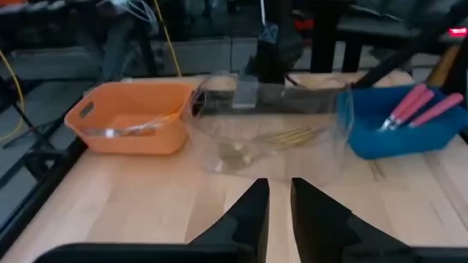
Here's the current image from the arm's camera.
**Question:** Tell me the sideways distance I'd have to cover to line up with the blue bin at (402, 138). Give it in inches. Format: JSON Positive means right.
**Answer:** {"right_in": 9.0}

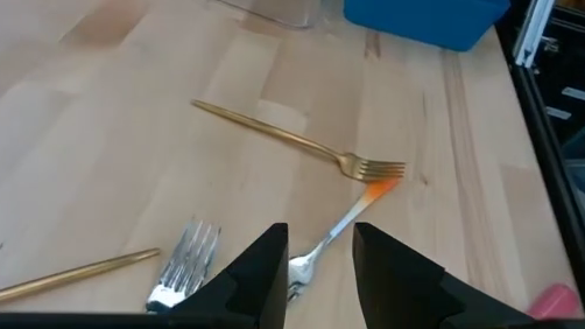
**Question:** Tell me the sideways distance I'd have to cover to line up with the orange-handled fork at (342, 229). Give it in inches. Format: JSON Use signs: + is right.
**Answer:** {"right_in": 1.2}

